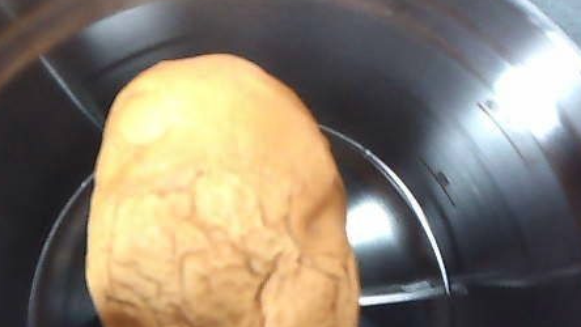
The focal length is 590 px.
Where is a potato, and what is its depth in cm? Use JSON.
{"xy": [225, 277], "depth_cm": 8.9}
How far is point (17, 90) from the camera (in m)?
0.132
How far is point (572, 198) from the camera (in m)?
0.115
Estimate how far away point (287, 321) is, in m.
0.091
